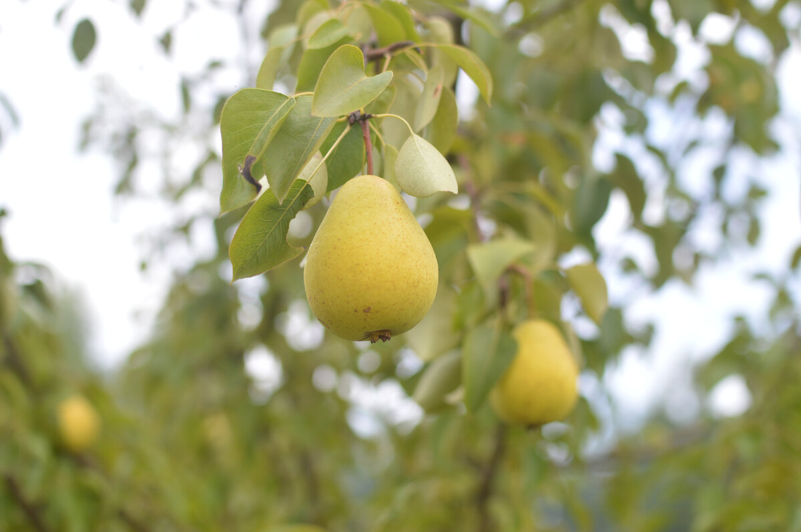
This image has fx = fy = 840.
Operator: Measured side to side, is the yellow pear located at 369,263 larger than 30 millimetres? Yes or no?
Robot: Yes
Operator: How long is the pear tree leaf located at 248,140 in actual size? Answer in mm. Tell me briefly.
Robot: The real-world length of the pear tree leaf located at 248,140 comes to approximately 66 millimetres.
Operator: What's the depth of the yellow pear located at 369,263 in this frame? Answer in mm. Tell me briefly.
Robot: The yellow pear located at 369,263 lies at roughly 416 millimetres from the camera.
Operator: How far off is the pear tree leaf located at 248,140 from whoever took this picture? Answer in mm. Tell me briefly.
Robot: The pear tree leaf located at 248,140 is at a depth of 427 millimetres.
